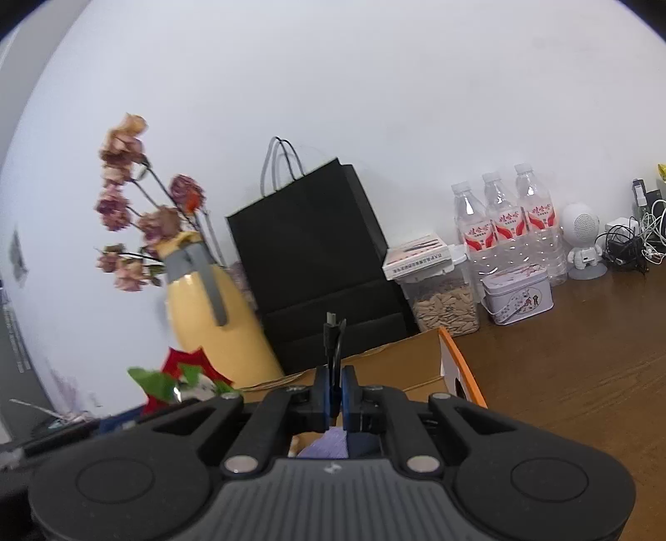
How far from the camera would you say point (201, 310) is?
436 mm

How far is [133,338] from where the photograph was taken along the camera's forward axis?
90.3cm

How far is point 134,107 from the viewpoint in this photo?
0.629 metres

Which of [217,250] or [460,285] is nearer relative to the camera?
[460,285]

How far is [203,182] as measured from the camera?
2.106 ft

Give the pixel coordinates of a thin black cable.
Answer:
(333, 345)

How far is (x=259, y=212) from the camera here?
52.4cm

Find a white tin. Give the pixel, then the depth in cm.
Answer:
[518, 298], 40.1 cm

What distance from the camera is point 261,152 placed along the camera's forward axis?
1.917 ft

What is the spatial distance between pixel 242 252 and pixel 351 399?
1.638 ft

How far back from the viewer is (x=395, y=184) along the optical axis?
53.7cm

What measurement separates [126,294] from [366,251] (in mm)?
823

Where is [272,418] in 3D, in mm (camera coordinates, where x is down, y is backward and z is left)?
(31, -77, 16)

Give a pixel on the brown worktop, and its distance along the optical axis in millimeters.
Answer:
(561,374), 259 millimeters

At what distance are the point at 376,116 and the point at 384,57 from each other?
13.3cm

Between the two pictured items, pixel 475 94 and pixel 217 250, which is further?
pixel 217 250

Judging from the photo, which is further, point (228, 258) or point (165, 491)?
point (228, 258)

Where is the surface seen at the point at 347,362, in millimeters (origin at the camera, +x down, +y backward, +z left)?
(76, -376, -18)

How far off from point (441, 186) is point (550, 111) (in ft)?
0.941

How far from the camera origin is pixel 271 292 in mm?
556
